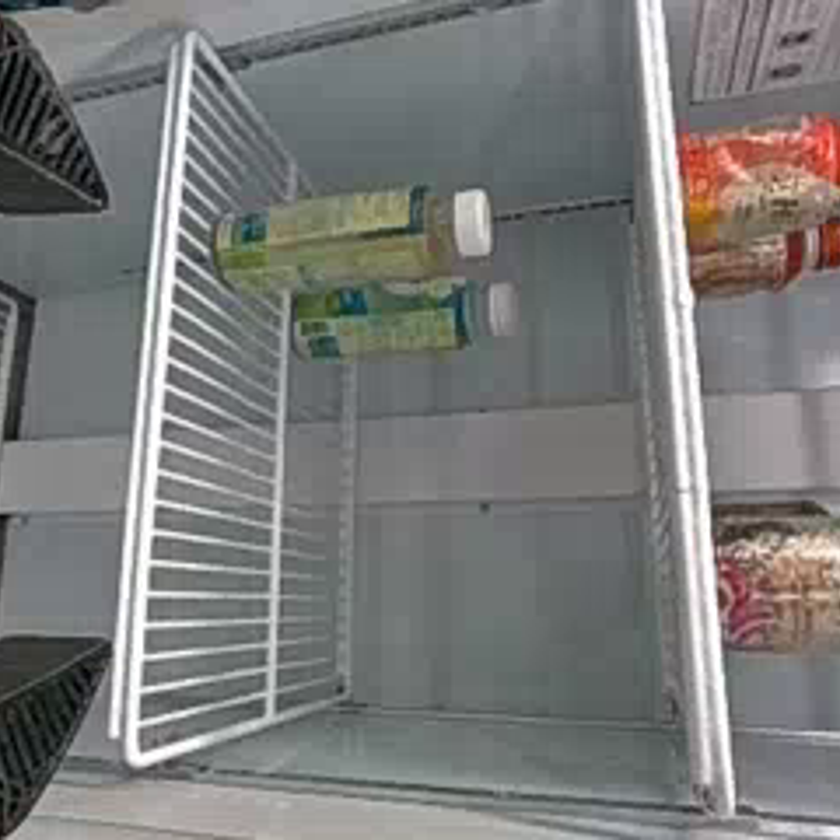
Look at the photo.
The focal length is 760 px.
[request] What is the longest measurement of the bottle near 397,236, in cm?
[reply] ~18.0 centimetres
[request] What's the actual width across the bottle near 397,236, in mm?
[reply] ~54 millimetres
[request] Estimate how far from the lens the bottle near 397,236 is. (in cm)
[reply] ~46.6 centimetres
